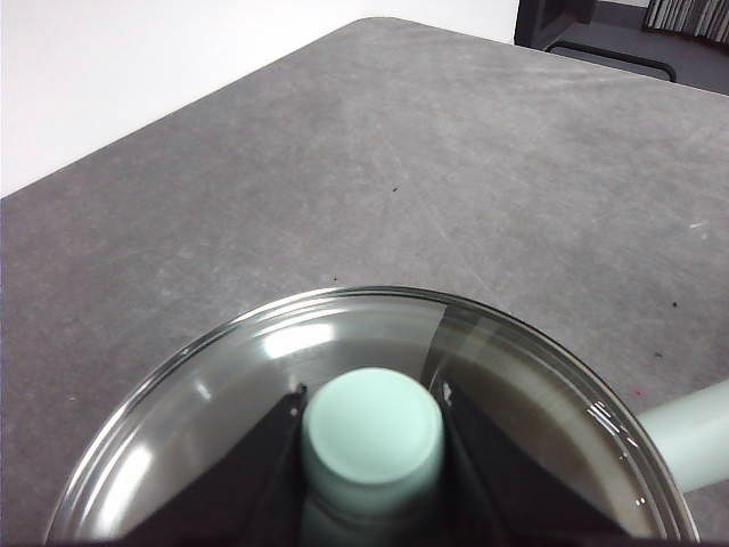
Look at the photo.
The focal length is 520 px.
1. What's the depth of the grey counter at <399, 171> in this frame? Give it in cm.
49.7 cm
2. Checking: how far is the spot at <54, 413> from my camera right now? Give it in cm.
31.4 cm
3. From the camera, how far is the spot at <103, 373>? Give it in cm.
33.4 cm
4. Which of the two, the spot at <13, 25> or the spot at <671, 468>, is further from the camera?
the spot at <13, 25>
